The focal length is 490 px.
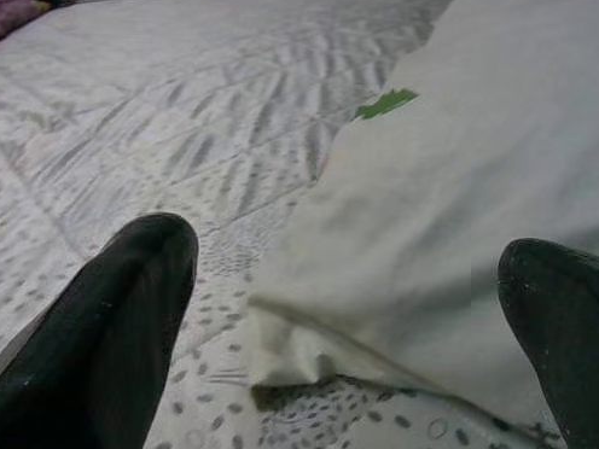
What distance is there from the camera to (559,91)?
22.8cm

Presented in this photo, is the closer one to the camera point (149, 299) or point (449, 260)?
point (149, 299)

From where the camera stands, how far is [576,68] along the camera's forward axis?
0.234 m

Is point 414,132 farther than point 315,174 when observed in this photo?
No

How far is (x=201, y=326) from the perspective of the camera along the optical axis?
0.330m

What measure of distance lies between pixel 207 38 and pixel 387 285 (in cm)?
83.0

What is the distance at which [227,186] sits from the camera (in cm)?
47.7

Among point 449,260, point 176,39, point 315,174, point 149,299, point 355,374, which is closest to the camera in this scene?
point 149,299

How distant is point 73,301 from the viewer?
0.224ft

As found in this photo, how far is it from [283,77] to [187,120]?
0.534 ft

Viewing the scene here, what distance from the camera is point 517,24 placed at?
29.0 centimetres

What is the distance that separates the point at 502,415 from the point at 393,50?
63.0 centimetres

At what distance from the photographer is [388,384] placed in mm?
267

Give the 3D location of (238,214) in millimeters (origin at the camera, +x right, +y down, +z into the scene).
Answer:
(-53, -9, 435)

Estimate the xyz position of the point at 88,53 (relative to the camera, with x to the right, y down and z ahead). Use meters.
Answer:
(-0.410, -0.333, 0.965)

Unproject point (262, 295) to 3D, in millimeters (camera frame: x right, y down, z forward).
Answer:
(-22, 42, 293)

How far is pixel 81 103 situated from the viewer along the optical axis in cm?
73.3

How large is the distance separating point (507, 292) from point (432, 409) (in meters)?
0.180

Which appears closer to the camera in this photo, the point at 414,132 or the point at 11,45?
the point at 414,132

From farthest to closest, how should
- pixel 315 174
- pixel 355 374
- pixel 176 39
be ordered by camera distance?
pixel 176 39 > pixel 315 174 > pixel 355 374

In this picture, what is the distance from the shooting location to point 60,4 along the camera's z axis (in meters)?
1.414

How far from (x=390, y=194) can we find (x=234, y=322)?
14.3 cm

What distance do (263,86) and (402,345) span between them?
0.522m
